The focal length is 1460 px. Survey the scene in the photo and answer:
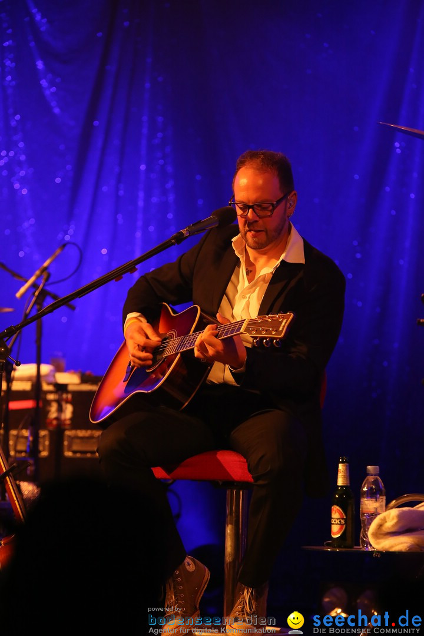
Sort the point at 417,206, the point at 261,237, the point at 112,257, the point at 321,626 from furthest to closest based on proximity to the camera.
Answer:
the point at 112,257, the point at 417,206, the point at 261,237, the point at 321,626

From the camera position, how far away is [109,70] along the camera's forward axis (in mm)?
8781

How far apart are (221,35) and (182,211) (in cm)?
103

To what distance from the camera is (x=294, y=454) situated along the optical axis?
15.2ft

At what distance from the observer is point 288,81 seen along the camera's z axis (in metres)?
7.95

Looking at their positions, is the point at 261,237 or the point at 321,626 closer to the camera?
the point at 321,626

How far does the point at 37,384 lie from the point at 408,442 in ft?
6.63

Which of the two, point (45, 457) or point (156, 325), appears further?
point (45, 457)

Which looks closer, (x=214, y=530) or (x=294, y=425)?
(x=294, y=425)

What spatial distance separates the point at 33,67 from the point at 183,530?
9.97 ft

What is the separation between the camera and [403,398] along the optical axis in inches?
289

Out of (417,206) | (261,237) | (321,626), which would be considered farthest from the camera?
(417,206)

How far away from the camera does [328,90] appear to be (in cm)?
775

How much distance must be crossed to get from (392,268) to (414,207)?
328 mm

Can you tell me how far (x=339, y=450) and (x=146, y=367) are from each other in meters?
2.08

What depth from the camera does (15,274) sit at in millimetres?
8312

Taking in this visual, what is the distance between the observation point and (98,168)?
8.82 m

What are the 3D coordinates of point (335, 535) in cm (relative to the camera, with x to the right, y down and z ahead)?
(46, 81, 543)

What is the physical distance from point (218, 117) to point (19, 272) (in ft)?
5.74

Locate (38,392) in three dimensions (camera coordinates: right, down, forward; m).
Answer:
(-0.93, 0.40, 7.81)

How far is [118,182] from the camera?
28.8 ft

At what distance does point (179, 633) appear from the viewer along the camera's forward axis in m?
4.65

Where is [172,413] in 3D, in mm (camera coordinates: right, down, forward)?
(-144, 346, 5277)
